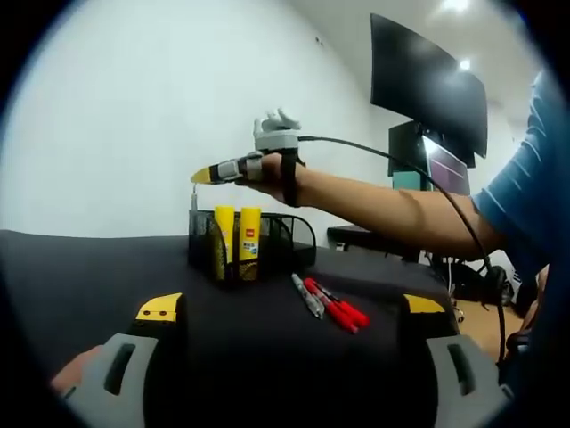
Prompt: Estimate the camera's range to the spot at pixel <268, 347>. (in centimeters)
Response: Estimated at 13 cm.

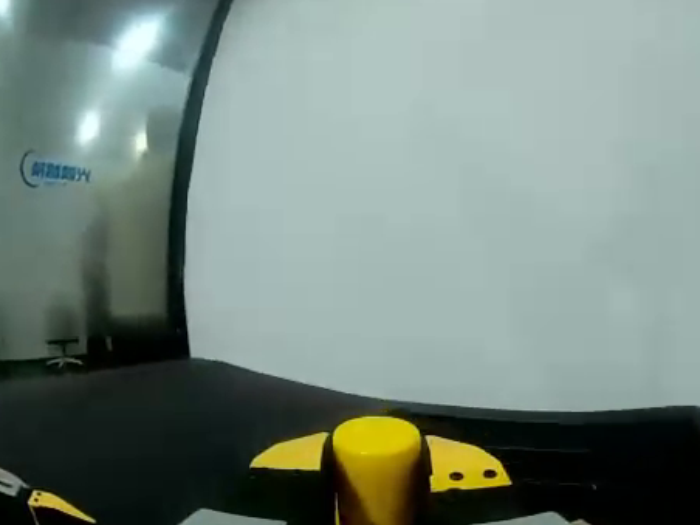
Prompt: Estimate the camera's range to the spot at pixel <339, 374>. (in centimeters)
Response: Estimated at 58 cm.

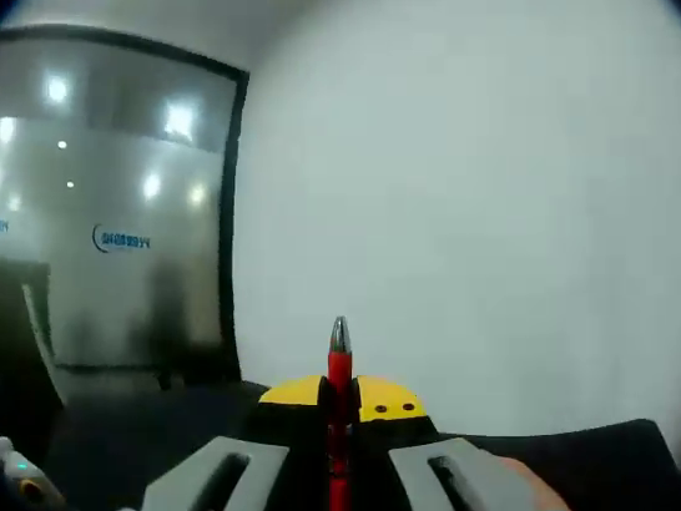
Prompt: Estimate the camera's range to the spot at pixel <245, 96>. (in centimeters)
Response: Estimated at 114 cm.

